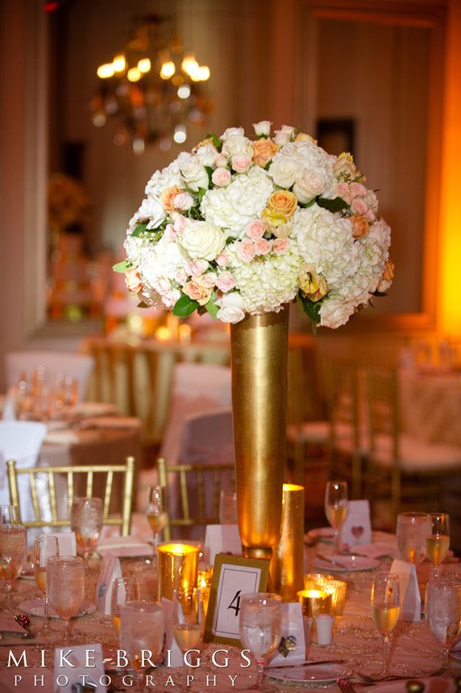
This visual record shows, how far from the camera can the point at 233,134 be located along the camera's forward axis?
1826 millimetres

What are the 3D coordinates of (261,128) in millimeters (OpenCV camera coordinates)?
(62, -438, 1915)

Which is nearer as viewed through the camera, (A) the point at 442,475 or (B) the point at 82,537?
(B) the point at 82,537

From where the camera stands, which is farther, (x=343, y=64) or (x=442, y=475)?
(x=343, y=64)

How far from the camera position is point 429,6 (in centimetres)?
870

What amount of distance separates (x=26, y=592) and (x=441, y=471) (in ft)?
11.7

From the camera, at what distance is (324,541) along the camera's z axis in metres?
2.60

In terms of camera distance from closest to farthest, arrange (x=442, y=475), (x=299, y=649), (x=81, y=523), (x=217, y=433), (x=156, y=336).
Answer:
(x=299, y=649)
(x=81, y=523)
(x=217, y=433)
(x=442, y=475)
(x=156, y=336)

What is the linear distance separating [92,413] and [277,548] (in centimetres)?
288

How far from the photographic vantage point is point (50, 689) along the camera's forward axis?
5.12 feet

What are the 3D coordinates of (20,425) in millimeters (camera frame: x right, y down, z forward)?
(-718, 269, 3260)

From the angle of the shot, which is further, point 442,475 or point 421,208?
point 421,208

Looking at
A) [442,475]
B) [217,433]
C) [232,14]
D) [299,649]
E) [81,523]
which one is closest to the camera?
[299,649]

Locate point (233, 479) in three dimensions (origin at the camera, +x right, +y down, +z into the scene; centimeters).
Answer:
(1, 44, 319)

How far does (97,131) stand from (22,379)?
8003 mm

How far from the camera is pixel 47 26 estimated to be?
26.5 ft

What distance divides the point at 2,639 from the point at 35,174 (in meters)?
6.78

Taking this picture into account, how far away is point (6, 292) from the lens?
26.8ft

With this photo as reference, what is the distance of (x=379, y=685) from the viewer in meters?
1.58

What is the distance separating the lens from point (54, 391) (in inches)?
174

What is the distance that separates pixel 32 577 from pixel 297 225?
1.09m

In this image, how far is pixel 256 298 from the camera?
5.80 feet

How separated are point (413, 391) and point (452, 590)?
4.39 meters
